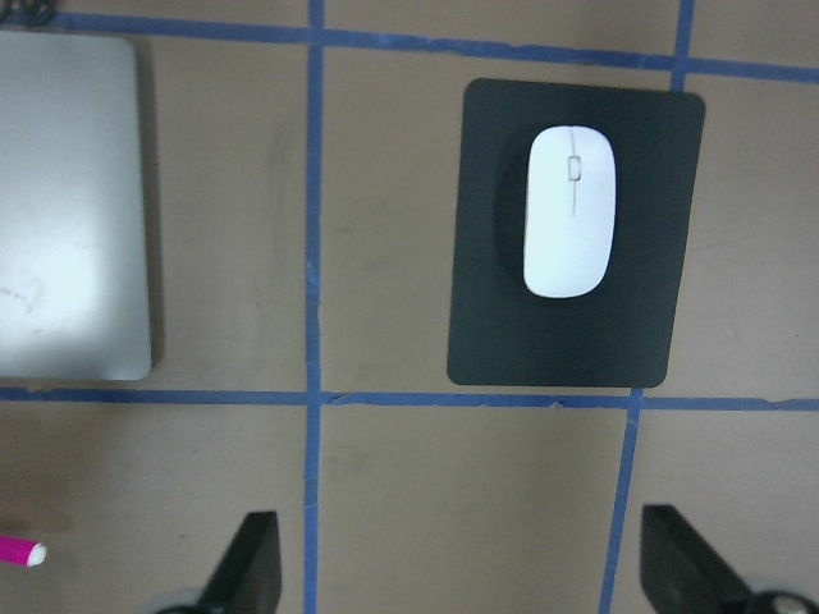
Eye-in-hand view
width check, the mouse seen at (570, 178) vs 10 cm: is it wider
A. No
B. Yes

A

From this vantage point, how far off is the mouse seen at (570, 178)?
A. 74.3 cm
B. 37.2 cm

B

